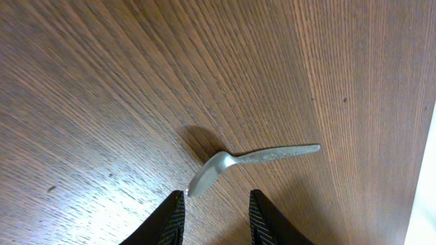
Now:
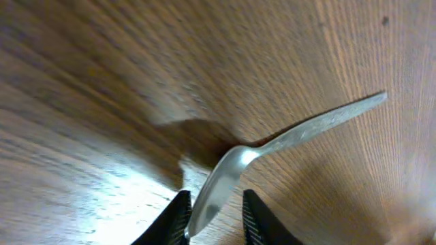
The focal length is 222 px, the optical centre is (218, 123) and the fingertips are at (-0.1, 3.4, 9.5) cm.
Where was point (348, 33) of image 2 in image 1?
[325, 104]
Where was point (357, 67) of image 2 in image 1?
[330, 121]
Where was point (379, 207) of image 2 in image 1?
[344, 229]
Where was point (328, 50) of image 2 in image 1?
[314, 111]
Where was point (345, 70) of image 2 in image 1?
[323, 122]
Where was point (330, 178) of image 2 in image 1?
[309, 191]
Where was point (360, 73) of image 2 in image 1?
[331, 125]
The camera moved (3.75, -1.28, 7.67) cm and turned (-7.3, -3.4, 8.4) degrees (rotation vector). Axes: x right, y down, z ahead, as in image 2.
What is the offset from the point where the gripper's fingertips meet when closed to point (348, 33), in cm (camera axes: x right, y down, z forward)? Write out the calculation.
Same point in image 1: (325, 104)
Lens distortion: small
With the camera's turn undone = (325, 104) rotated by (7.3, 3.4, -8.4) degrees = (338, 57)
Parallax in y = 57 - 33 = 24 px
Pixels from centre = 57 - 123 = -66 px
Depth = (focal length * move down - pixels from centre * move ahead) / parallax = (222 * (-1.28) - (-66) * 7.67) / 24 = (-284.16 - (-506.22)) / 24 = 222.06 / 24 = 9.3 cm
Right of the camera = (x - centre x) * depth / focal length = (348 - 218) * 9.3 / 222 = 5.4 cm
Down from the camera = (y - centre y) * depth / focal length = (33 - 123) * 9.3 / 222 = -3.8 cm
Offset = (right, down, depth) - fingertips = (5.4, -3.8, 9.3) - (-0.1, 3.4, 9.5) = (5.5, -7.2, -0.2) cm
Is that point where the fingertips would close? no
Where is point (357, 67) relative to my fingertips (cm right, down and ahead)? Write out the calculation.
Same point in image 1: (330, 121)
Lens distortion: small, but there's too little parallax to triangulate reliably
Depth by eye ≈ 10.7 cm
Right of the camera = (x - centre x) * depth / focal length = (357 - 218) * 10.7 / 222 = 6.7 cm
Down from the camera = (y - centre y) * depth / focal length = (67 - 123) * 10.7 / 222 = -2.7 cm
Offset = (right, down, depth) - fingertips = (6.7, -2.7, 10.7) - (-0.1, 3.4, 9.5) = (6.8, -6.1, 1.2) cm
Is that point where the fingertips would close? no
